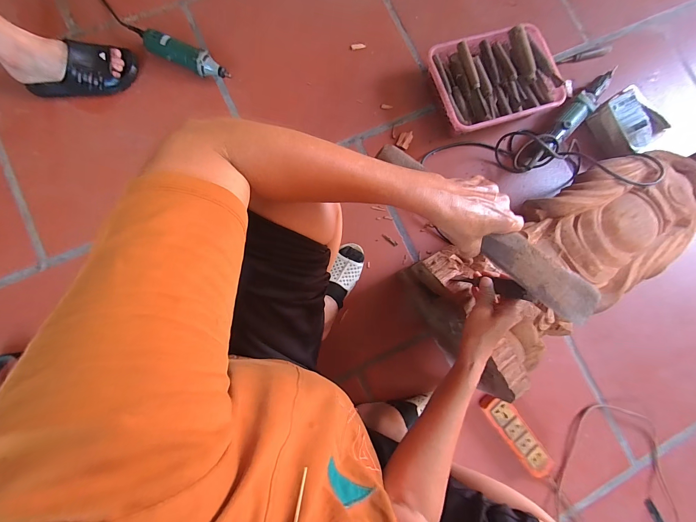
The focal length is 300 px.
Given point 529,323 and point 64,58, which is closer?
point 529,323

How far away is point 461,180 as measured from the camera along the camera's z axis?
0.329m

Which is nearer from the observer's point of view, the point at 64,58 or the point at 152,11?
the point at 64,58

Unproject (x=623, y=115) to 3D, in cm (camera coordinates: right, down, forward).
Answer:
(71.9, -37.9, 78.0)

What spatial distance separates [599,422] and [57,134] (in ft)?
4.798

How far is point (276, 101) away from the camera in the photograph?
0.756 m

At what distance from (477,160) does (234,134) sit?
0.719 metres

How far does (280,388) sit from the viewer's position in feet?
0.851

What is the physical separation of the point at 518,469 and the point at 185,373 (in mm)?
871

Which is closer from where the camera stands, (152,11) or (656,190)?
(656,190)

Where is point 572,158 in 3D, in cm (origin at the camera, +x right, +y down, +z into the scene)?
(62.6, -28.5, 83.3)

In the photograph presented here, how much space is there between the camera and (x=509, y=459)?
706mm

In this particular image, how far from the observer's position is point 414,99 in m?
0.802

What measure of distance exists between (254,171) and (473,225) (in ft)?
0.720

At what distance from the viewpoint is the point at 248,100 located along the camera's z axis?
2.458ft

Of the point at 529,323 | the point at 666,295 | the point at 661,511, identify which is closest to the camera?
the point at 529,323

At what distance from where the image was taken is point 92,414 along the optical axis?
103 millimetres

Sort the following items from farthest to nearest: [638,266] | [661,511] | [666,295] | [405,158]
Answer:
[666,295] → [661,511] → [638,266] → [405,158]

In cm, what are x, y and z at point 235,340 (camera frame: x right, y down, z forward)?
(-14.7, 10.3, 38.8)

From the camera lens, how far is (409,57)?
0.812m

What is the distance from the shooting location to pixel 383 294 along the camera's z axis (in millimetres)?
734

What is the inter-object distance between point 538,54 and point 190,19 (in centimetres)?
89.4

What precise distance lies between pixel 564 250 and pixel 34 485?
2.330 feet
